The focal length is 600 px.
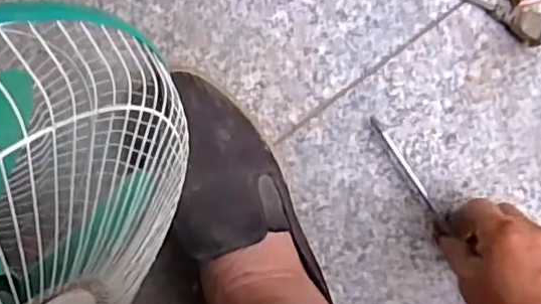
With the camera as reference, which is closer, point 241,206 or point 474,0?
point 241,206

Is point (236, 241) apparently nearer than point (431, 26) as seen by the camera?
Yes

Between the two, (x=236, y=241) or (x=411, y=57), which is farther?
(x=411, y=57)

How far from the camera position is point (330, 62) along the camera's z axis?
489mm

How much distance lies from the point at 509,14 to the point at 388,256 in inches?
8.42

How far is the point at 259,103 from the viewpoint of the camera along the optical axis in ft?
1.58

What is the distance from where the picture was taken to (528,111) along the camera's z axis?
0.53 meters

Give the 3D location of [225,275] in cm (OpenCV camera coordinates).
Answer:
(-3.2, 8.2, 41.2)

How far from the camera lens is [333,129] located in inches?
19.64

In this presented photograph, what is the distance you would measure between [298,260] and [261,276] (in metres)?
0.04

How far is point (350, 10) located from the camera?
1.589 feet

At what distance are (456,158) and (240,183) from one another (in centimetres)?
19.2

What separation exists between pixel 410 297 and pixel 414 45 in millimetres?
206

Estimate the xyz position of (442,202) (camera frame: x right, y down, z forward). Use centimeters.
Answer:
(13.5, 3.9, 52.7)

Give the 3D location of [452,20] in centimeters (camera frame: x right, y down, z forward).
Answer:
(14.0, -10.5, 50.2)

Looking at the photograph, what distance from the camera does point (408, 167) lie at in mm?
512

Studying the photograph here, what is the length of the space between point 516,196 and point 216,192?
0.855 feet

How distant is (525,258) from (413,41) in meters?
0.17

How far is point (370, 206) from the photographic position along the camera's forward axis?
518 millimetres

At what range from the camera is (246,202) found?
0.43 m

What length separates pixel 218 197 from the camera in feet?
1.40
